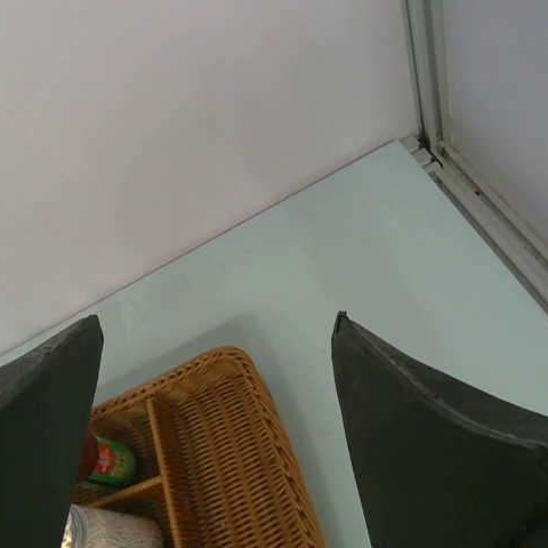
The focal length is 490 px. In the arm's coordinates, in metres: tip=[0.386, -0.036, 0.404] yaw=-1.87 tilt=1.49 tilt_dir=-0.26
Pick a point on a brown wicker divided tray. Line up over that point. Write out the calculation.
Brown wicker divided tray: pixel (217, 488)
Spot straight below the gripper: (397, 509)
Error right in the image ≈ -0.177 m
Error up in the image ≈ 0.032 m
Image right, in the arm's axes = (cos(yaw), sin(yaw)) = (cos(-1.87), sin(-1.87)) = (-0.295, -0.956)
Image up, in the arm's axes = (-sin(yaw), cos(yaw)) = (0.956, -0.295)
Move = error right * image right + error up * image up = -0.177 * (-0.295, -0.956) + 0.032 * (0.956, -0.295) = (0.083, 0.160) m
New position = tip + move = (0.386, -0.036) + (0.083, 0.160) = (0.469, 0.124) m
Length of the move = sqrt(0.083^2 + 0.160^2) = 0.180 m
Lined up to begin with (within 0.02 m)? 0.180 >= 0.02, so no
